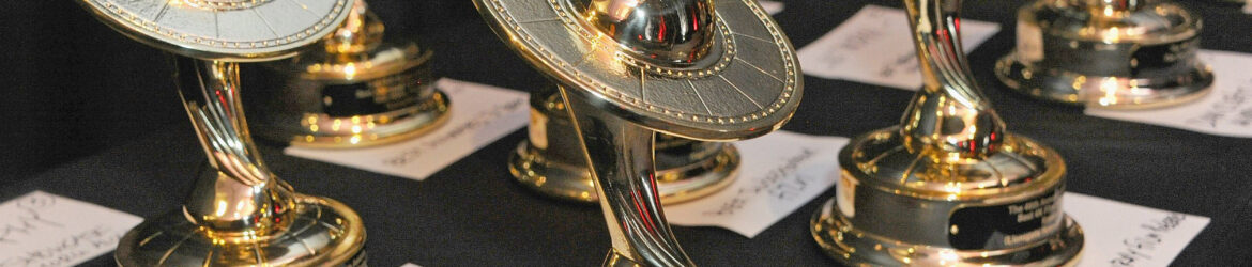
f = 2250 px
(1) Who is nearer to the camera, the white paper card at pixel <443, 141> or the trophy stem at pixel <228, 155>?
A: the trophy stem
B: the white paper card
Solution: A
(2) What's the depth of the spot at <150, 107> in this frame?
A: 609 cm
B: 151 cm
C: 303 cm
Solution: B
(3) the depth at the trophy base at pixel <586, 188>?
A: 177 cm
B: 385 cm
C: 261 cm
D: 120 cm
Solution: D
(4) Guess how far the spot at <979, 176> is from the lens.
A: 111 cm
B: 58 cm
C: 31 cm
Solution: A
